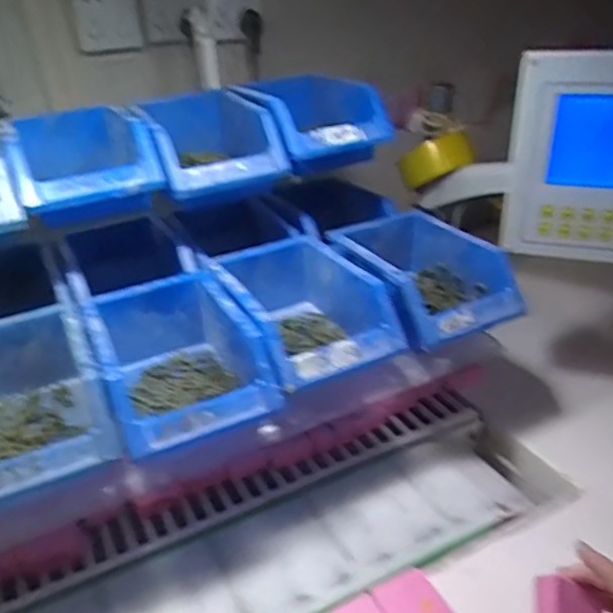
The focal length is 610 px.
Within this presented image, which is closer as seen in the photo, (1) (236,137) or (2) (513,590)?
(2) (513,590)

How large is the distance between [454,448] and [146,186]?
15.39 inches

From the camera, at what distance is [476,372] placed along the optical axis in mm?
686

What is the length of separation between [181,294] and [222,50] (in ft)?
1.844

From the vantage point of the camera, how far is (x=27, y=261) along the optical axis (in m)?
0.696

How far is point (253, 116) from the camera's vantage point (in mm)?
644

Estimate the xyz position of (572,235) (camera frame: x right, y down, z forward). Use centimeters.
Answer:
(25.3, -6.8, 58.2)

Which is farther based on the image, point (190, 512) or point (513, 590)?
point (190, 512)

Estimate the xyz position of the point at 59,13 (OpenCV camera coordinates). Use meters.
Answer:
(-0.343, -0.407, 0.849)

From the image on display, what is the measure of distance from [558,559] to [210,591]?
0.282 meters

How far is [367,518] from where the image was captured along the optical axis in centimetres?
53.7

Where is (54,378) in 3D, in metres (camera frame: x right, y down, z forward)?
(-0.233, 0.067, 0.564)

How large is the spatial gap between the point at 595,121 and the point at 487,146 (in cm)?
46.0

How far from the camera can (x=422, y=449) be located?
1.984 ft

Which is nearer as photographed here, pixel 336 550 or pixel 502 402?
pixel 336 550

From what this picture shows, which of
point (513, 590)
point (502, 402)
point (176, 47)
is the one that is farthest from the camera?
point (176, 47)

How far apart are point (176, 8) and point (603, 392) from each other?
2.530 feet

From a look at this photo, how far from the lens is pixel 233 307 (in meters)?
0.529

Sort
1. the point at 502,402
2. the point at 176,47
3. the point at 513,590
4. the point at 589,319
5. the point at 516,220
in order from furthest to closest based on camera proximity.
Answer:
the point at 176,47, the point at 589,319, the point at 502,402, the point at 516,220, the point at 513,590

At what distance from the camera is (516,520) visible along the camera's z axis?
52.4 centimetres

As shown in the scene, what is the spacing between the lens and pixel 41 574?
0.515 metres

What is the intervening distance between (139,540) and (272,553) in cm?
12.5

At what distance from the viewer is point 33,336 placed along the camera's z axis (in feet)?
1.760
